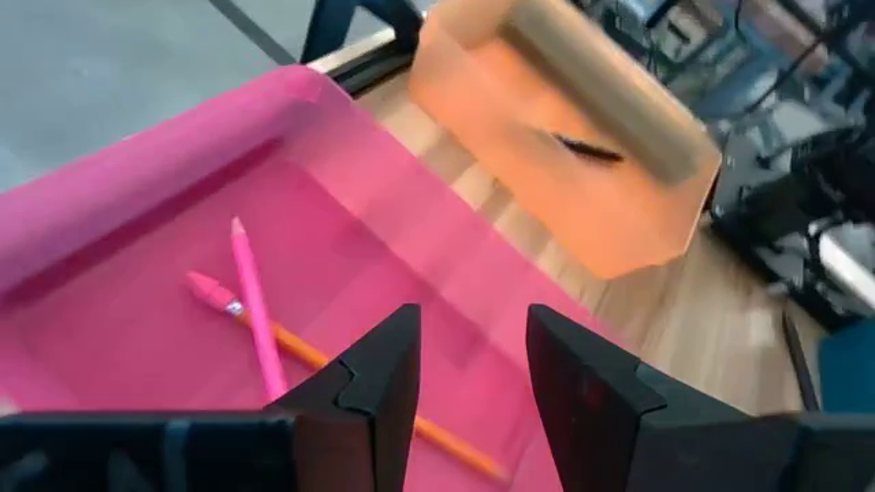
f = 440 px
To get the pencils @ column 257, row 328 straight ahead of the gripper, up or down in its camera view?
down

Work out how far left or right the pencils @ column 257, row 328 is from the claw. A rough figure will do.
left: 0.10m

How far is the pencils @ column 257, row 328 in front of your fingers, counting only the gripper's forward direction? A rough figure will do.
0.10m

